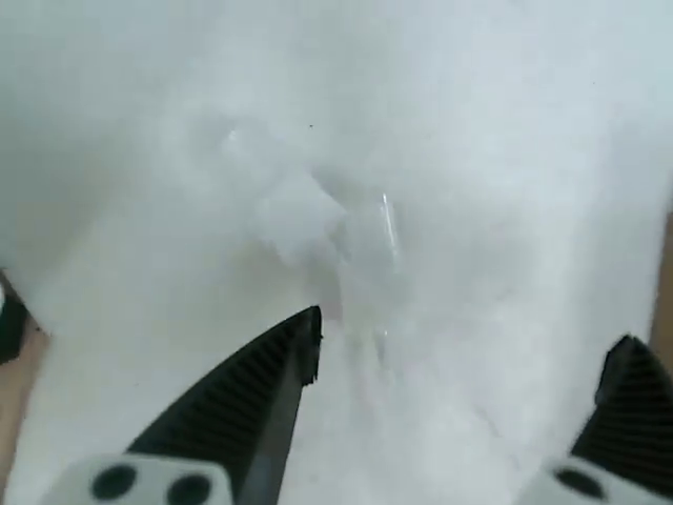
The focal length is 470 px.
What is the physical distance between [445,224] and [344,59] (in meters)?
0.07

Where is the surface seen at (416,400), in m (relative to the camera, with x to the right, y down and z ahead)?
(0.025, 0.051, 0.165)

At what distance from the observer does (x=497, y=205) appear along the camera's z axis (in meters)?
0.19

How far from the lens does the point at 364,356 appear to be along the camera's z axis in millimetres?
162

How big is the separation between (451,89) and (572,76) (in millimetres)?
62

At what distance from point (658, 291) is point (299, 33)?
183 millimetres

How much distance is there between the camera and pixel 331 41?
0.569 ft

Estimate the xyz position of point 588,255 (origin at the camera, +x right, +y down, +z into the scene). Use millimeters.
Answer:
(101, 1, 199)

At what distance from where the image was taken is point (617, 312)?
19.8 centimetres

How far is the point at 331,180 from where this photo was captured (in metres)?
0.17

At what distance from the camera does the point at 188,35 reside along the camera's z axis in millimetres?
163

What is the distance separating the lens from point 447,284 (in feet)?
0.58

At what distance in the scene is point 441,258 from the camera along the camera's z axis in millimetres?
177

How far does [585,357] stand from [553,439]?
3.5 cm

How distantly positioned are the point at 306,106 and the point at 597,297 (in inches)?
5.52

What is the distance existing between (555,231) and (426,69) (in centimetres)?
8.4

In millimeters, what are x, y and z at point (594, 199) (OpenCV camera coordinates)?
(105, -23, 202)

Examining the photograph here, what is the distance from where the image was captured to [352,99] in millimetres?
174
